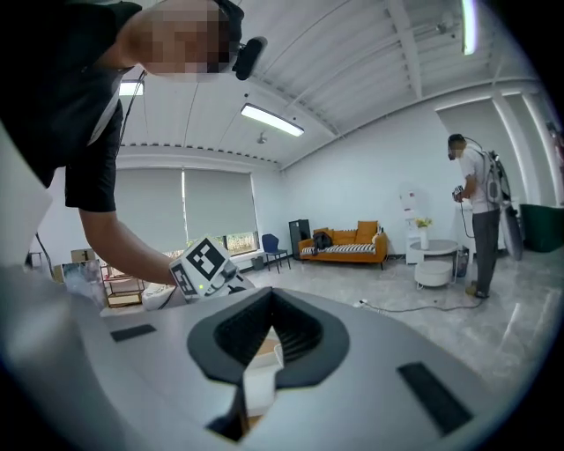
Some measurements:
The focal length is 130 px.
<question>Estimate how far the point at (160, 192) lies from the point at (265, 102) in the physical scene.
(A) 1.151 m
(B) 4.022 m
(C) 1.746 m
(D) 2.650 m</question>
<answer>D</answer>
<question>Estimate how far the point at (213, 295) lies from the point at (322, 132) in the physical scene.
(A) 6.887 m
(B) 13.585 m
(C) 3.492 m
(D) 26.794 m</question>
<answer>C</answer>
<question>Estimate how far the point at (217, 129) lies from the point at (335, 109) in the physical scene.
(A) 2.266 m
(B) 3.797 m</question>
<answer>A</answer>
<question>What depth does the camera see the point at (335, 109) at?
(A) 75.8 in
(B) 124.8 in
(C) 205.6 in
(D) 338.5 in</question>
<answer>A</answer>
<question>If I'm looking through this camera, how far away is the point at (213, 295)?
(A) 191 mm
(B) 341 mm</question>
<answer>A</answer>
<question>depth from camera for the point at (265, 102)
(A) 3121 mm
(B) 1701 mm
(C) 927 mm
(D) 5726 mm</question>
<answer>B</answer>
